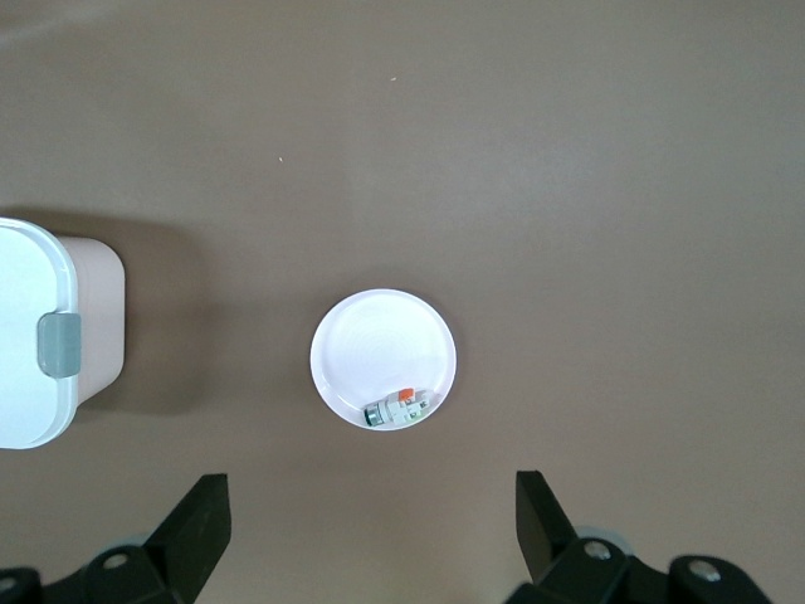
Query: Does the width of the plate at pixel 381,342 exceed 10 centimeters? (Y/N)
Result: Y
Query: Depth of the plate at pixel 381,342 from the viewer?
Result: ~62.4 centimeters
